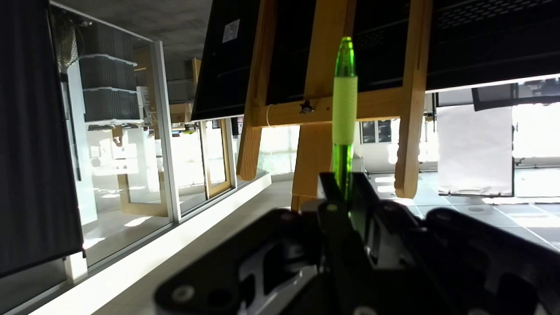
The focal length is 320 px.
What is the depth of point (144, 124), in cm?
420.4
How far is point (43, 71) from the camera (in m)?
2.037
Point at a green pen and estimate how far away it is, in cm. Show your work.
Location: (344, 90)
Endpoints: (332, 118), (356, 118)
Apparent size = 356 − 332 = 24 px
Physical size ≈ 1.2 cm
Depth = focal length × physical size / apparent size = 320 × 1.2 / 24 = 16.0 cm
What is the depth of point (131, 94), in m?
3.695
